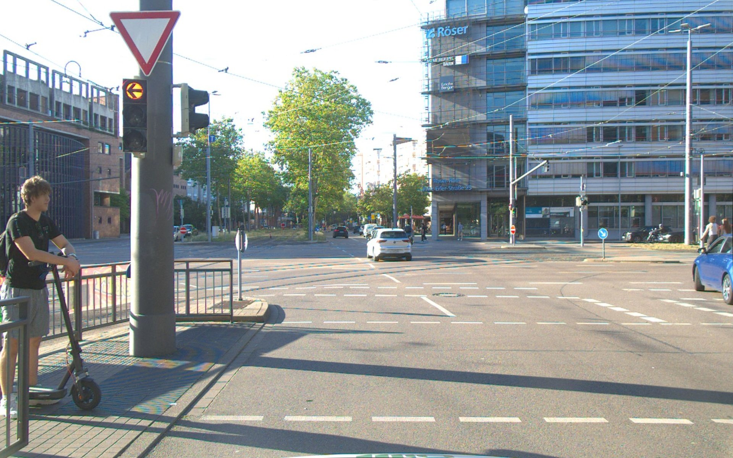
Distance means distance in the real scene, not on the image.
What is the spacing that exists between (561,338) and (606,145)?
55.2 metres

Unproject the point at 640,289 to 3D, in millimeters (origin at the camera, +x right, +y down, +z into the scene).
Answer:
(6752, 1548, 15552)

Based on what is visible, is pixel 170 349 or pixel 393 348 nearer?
pixel 170 349

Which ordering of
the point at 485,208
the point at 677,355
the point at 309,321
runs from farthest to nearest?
the point at 485,208
the point at 309,321
the point at 677,355

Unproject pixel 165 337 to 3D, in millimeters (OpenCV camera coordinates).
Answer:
(-2466, 1278, 7330)

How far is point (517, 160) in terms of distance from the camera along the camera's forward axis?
210 ft

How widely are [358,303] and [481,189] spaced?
51.1m

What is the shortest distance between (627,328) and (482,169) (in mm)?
54336

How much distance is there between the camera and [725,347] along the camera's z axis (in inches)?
322

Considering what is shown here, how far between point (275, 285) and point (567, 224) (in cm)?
5032

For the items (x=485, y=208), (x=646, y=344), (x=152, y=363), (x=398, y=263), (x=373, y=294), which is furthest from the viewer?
(x=485, y=208)

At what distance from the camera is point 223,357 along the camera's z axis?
7.43 meters

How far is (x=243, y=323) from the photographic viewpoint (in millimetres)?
9888

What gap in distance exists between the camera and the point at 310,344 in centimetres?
815

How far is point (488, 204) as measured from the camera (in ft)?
224

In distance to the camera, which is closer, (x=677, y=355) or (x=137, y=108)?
(x=137, y=108)

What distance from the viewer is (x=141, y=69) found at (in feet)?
23.8

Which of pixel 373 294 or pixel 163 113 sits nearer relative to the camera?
pixel 163 113

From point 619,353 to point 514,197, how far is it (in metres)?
52.0

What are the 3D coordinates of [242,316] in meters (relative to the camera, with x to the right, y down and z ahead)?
(-2.11, 1.42, 10.06)

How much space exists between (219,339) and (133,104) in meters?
3.18

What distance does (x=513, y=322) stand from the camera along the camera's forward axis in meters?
10.2

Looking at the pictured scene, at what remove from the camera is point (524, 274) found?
19.5 meters
